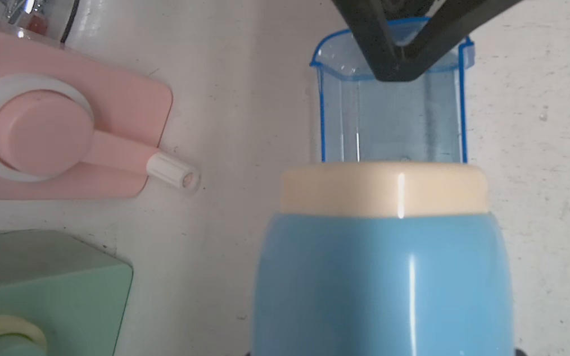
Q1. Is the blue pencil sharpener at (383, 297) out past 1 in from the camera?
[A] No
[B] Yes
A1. [B] Yes

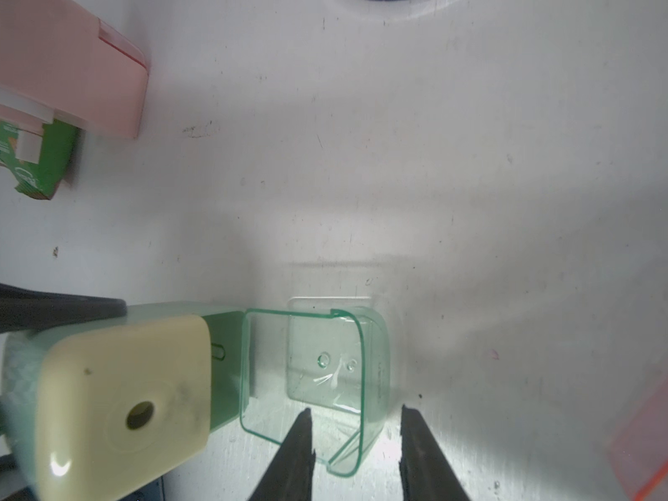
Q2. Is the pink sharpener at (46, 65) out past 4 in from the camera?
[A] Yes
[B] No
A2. [A] Yes

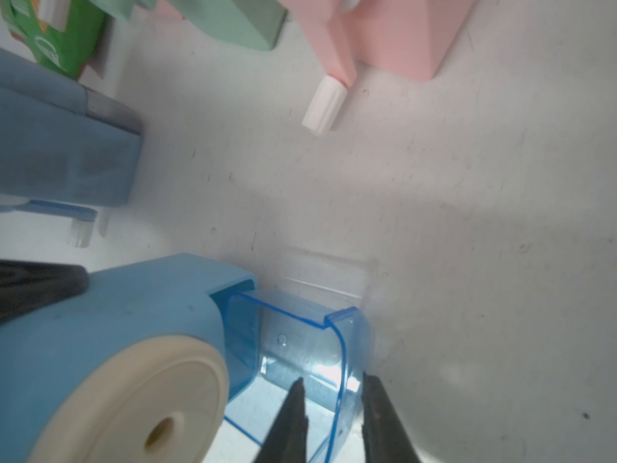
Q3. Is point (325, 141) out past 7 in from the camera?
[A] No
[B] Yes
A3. [A] No

